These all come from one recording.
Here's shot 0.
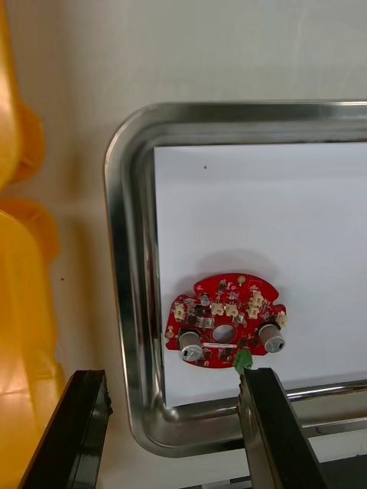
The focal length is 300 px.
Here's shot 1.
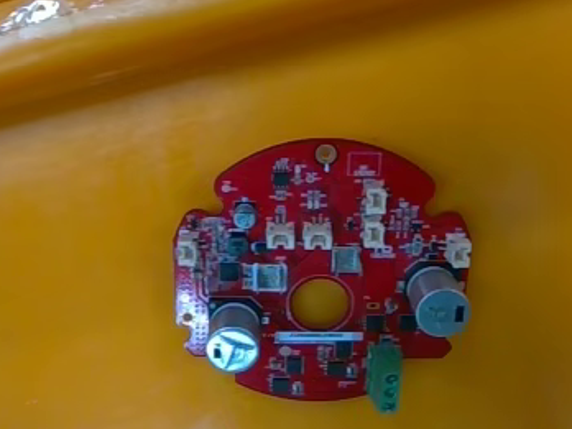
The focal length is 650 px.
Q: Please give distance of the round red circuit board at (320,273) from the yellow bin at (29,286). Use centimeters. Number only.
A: 9.5
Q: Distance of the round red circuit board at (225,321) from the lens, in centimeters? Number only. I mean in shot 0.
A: 22.8
